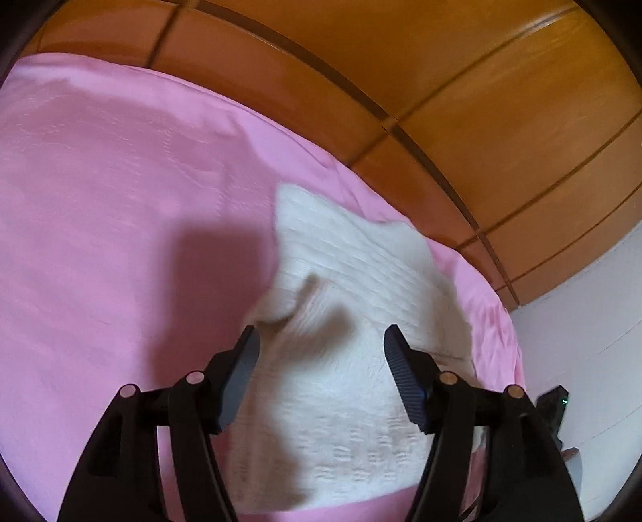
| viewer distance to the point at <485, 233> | 21.2 inches. |
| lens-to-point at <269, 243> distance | 9.4 inches. |
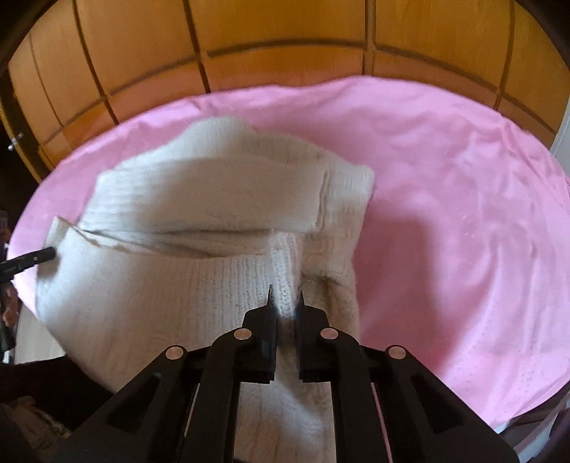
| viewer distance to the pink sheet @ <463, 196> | 9.5 inches. |
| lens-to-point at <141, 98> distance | 17.4 inches. |
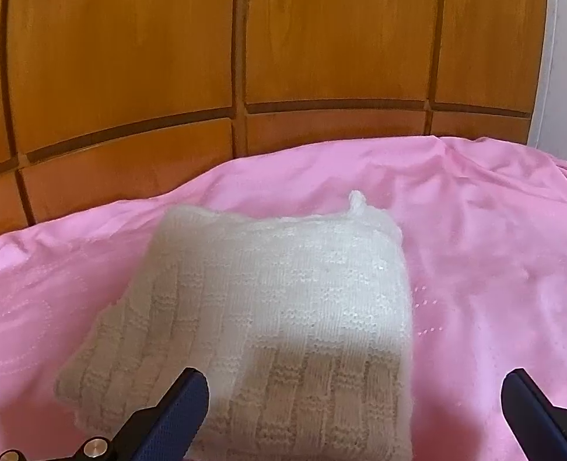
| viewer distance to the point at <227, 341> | 8.8 inches. |
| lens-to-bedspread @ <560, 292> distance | 12.6 inches. |
